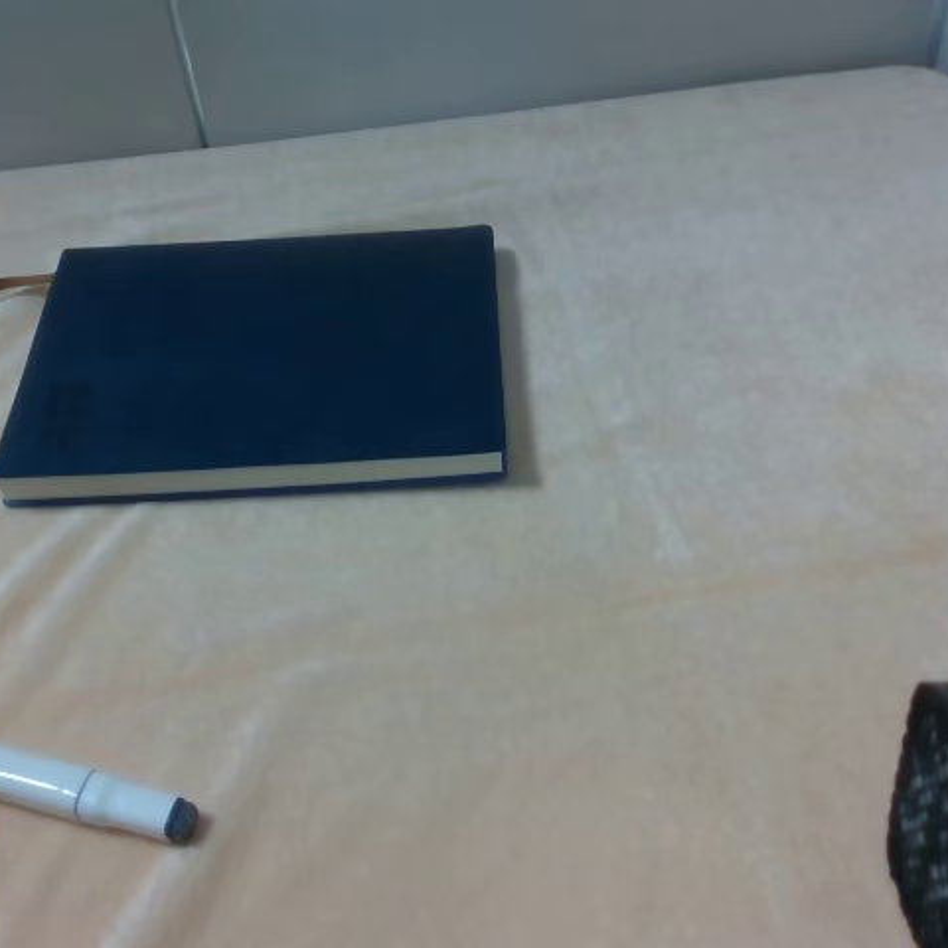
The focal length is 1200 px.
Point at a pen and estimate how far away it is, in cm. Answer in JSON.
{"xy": [83, 794], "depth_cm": 39.0}
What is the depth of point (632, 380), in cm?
52.2
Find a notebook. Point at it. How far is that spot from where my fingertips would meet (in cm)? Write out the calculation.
Where the fingertips would meet: pixel (418, 775), depth ≈ 12.0 cm
Notebook: pixel (299, 364), depth ≈ 52.1 cm
Ahead = object depth - fingertip depth = 52.1 - 12.0 = 40.1 cm
Right of the fingertips ≈ -4.3 cm
Down from the fingertips ≈ -7.8 cm
Straight-line distance = √(ahead² + right² + down²) = √(40.1² + (-4.3)² + (-7.8)²) = 41.1 cm
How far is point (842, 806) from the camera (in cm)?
37.8
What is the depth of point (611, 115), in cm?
66.7
